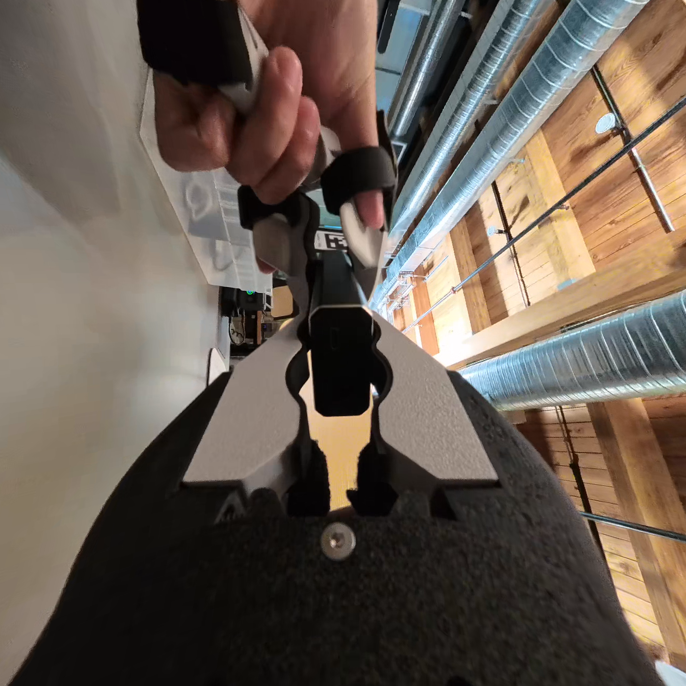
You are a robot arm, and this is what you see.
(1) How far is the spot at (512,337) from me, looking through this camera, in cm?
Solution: Around 262.0 centimeters
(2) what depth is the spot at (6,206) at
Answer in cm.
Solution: Around 11.5 centimeters
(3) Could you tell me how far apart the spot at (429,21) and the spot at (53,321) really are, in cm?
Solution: Around 539.4 centimeters
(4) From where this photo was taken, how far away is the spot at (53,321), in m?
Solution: Around 0.139 meters
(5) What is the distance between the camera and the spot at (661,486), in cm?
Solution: Around 197.0 centimeters
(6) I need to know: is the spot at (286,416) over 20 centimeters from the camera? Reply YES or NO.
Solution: NO
